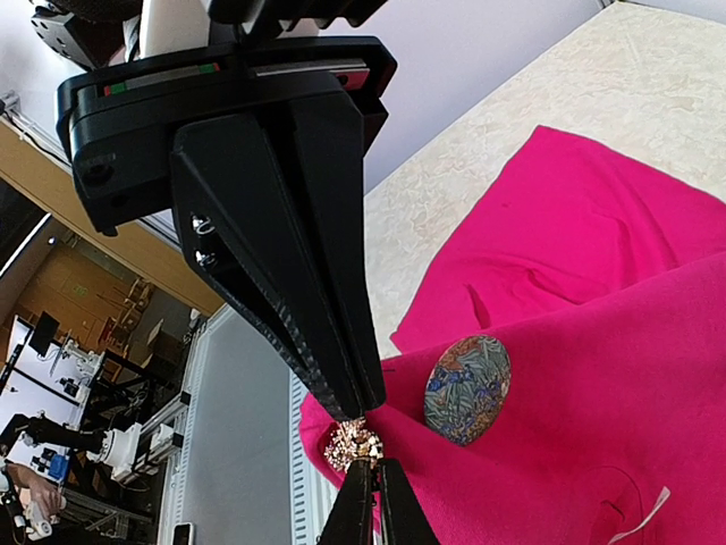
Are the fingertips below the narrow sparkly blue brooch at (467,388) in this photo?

Yes.

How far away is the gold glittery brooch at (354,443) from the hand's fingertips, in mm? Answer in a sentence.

The separation between the fingertips and the gold glittery brooch at (354,443) measures 9 millimetres.

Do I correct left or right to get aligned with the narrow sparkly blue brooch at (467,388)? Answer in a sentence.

Aligning the TCP with the narrow sparkly blue brooch at (467,388) requires a shift to the right.

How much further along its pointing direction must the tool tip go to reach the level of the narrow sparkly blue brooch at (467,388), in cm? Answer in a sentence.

Only counting the approach direction, the narrow sparkly blue brooch at (467,388) is forward of the fingertip plane by 3.6 centimetres.

